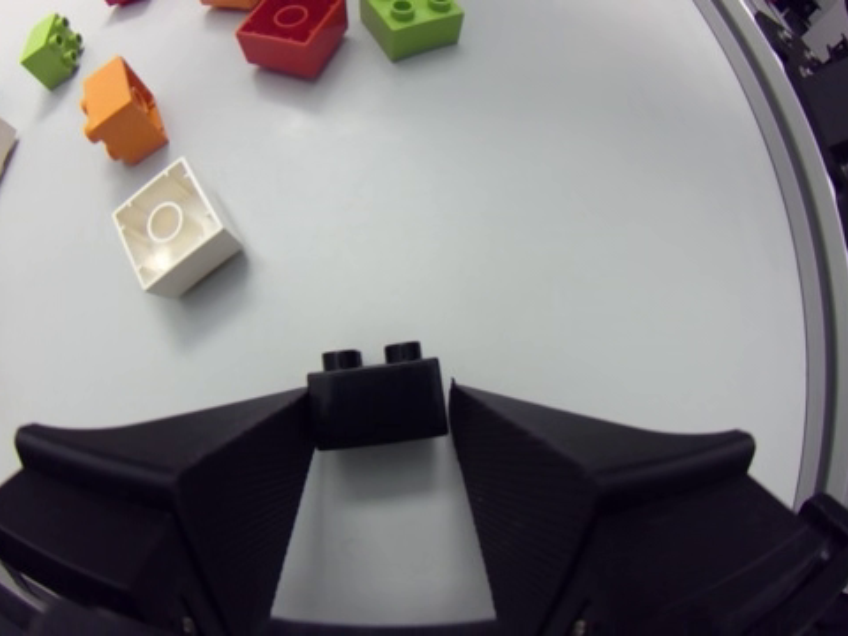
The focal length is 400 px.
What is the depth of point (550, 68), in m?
0.144
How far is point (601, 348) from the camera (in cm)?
12.3
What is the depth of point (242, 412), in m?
0.074
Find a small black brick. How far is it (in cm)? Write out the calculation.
Pixel: (377, 393)
Opposite edges: (371, 366), (381, 444)
Apparent span = √((381 - 371)² + (444 - 366)²) = 79 px
Real span ≈ 2.1 cm
Depth = focal length · real span / apparent span = 400 · 2.1 / 79 = 10.6 cm
